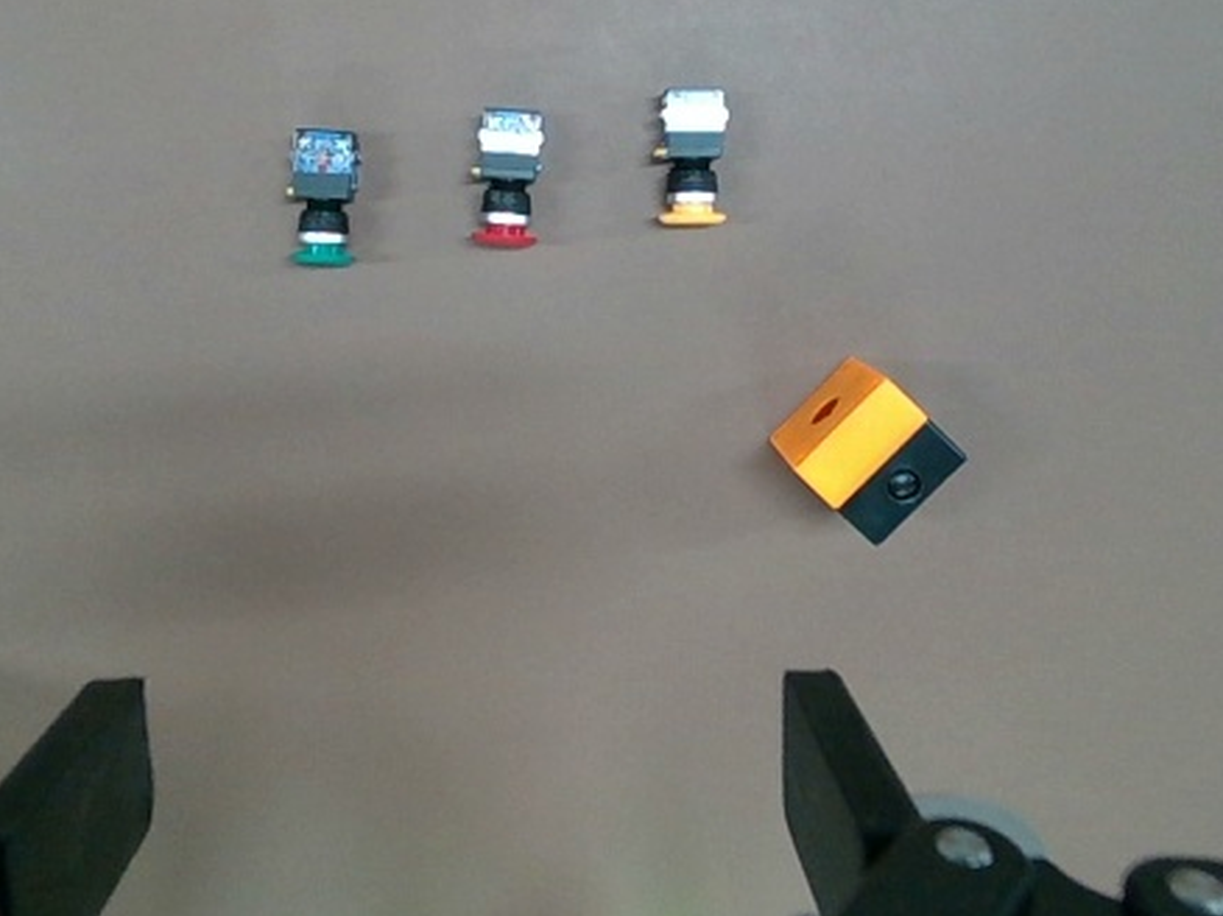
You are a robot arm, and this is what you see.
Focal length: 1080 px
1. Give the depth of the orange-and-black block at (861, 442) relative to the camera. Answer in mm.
587 millimetres
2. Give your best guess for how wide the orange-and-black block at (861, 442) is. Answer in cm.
8.8 centimetres
